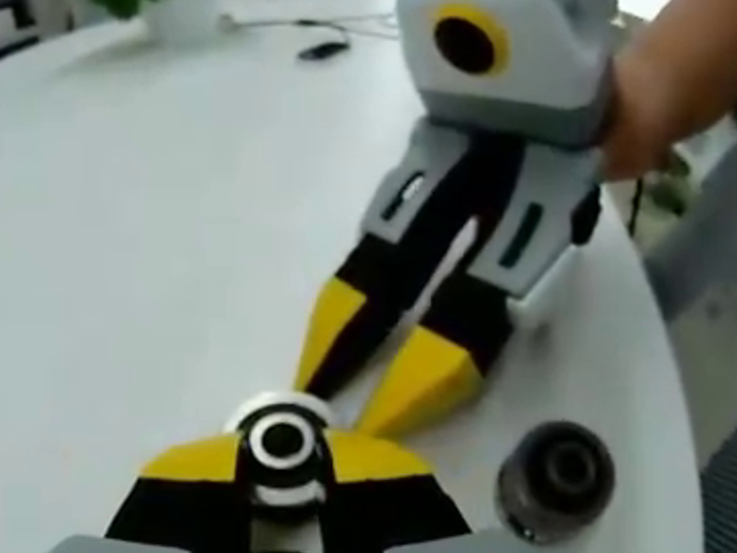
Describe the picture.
A hand holds a grey gripper with black and yellow fingers, pointing toward a round ringed part near another gripper's yellow-tipped jaws, with a dark cylindrical part nearby.
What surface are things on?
They are on a white table with a curved edge.
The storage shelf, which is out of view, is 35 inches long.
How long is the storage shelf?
35 inches
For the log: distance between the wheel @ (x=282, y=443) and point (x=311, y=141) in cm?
25.9 cm
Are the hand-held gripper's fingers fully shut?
No, there is a gap between them.
